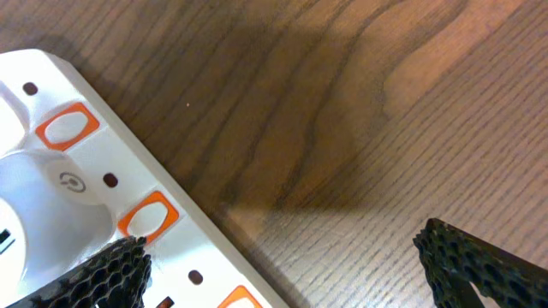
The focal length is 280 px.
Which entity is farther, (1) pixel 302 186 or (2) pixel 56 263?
(1) pixel 302 186

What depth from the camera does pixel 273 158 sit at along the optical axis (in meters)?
0.139

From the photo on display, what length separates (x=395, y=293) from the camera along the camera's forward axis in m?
0.133

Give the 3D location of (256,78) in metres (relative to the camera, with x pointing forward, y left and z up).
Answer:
(0.141, 0.008, 0.038)

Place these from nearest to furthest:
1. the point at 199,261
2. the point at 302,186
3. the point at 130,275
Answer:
the point at 130,275 → the point at 199,261 → the point at 302,186

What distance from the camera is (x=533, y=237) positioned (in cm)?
13.1

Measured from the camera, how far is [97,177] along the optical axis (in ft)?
0.389

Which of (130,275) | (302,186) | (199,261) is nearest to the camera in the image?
(130,275)

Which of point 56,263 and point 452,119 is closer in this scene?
point 56,263

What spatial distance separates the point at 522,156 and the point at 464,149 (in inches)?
1.08

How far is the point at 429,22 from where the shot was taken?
13.8 centimetres

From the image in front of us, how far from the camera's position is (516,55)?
0.443ft

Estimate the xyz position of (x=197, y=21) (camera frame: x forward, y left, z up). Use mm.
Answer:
(144, 39, 68)

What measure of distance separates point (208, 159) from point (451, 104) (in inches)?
4.87

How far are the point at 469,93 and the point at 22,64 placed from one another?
0.686ft

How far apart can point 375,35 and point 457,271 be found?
4.41 inches

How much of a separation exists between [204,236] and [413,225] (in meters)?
0.100

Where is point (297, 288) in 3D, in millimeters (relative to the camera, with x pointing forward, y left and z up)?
(136, -13, -67)

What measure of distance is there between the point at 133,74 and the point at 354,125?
11.7 centimetres

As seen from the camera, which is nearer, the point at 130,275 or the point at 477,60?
the point at 130,275

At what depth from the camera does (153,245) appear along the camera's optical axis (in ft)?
0.383

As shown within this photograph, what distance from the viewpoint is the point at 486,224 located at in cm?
13.3

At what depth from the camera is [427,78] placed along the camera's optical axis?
0.137m
